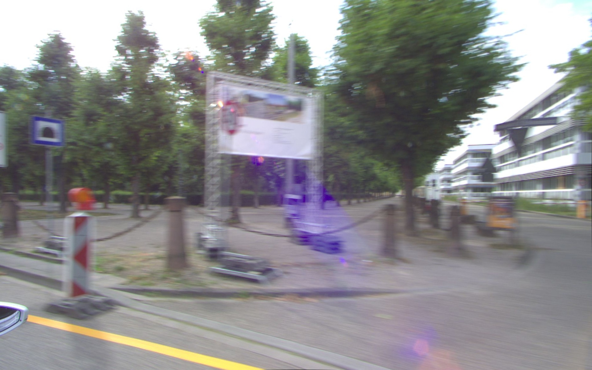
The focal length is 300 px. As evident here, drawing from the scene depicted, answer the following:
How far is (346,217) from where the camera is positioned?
17.8m

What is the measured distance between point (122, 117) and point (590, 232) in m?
20.9

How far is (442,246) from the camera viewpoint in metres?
8.10

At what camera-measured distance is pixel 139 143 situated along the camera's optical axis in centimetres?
1593

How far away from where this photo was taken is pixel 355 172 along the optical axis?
31.6m

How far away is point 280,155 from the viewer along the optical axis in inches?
287

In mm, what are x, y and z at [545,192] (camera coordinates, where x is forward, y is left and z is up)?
(29107, -23958, -145)

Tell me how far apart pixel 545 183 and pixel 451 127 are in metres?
31.7

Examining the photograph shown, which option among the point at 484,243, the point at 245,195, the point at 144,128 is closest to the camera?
the point at 484,243

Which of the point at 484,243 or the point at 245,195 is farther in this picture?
the point at 245,195

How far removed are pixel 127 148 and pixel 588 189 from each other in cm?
3291

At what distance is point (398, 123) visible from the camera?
26.3ft

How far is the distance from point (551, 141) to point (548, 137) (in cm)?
300

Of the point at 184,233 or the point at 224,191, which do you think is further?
the point at 224,191

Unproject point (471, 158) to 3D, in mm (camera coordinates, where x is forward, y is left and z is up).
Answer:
(67238, -39001, 6792)

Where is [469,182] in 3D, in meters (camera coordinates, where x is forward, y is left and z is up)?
(66.95, -38.31, 1.82)

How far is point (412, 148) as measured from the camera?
9.34 meters

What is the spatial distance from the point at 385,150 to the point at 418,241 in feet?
9.67

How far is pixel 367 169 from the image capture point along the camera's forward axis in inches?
1418

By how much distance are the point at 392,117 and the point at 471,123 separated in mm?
1980

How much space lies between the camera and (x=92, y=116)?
1457cm

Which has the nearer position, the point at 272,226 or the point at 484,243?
the point at 484,243

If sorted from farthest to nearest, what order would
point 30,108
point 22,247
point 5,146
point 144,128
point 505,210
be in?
point 30,108 → point 144,128 → point 5,146 → point 505,210 → point 22,247
